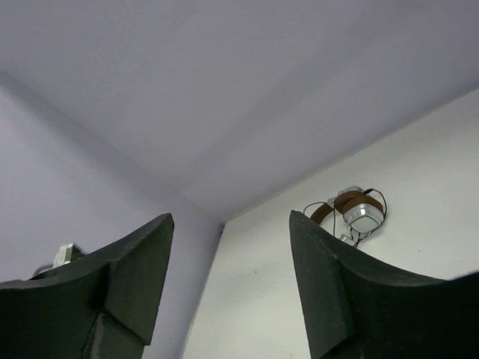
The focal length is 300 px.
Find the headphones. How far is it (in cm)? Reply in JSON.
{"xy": [363, 212], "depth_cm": 57.8}
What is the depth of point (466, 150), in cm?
55.5
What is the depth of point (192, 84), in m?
0.81
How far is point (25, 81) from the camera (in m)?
0.95
